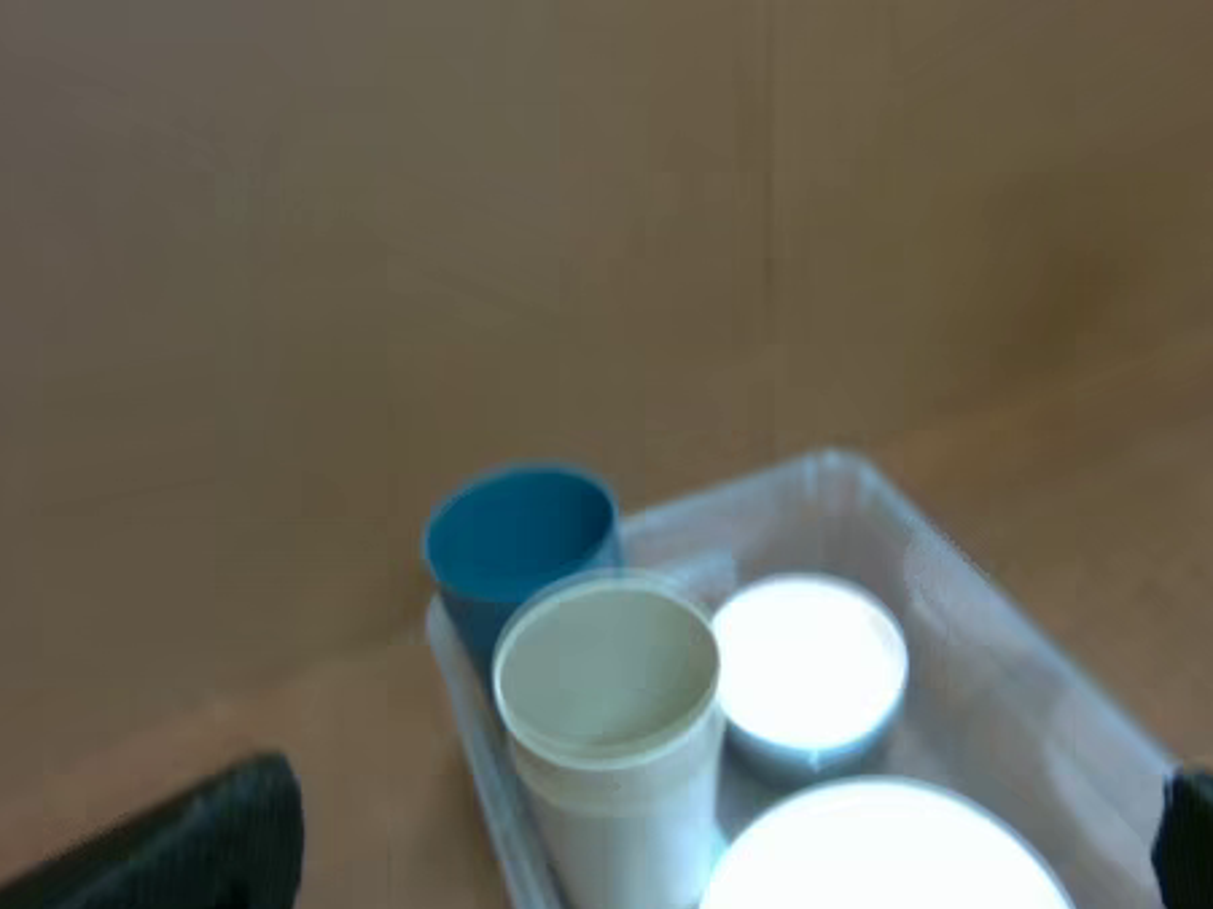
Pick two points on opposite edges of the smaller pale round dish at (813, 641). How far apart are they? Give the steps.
Real span: about 12.6 cm
Edges: (803, 572), (825, 776)
Apparent span = sqrt((825 - 803)^2 + (776 - 572)^2) = 205 px
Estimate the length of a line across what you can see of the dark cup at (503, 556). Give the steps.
Real span: about 9.5 cm
Edges: (447, 606), (593, 478)
Apparent span = sqrt((593 - 447)^2 + (606 - 478)^2) = 194 px
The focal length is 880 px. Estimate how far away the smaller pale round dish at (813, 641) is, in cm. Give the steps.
Distance = focal length * real span / apparent span = 880 * 12.6 / 205 = 54.1 cm
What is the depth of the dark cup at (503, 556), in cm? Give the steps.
Distance = focal length * real span / apparent span = 880 * 9.5 / 194 = 43.1 cm
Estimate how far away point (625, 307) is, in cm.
59.8
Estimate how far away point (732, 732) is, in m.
0.502
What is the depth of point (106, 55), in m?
0.388
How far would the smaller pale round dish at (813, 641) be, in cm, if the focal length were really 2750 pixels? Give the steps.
Distance = focal length * real span / apparent span = 2750 * 12.6 / 205 = 169.0 cm
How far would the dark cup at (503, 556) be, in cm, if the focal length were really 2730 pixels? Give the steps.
Distance = focal length * real span / apparent span = 2730 * 9.5 / 194 = 133.7 cm
